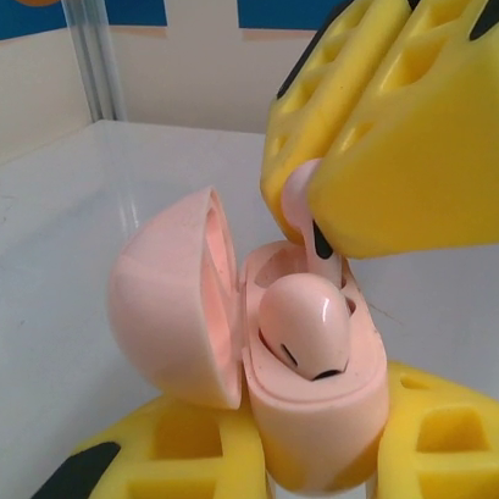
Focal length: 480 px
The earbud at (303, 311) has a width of 14 millimeters.
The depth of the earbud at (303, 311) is 70 millimeters.
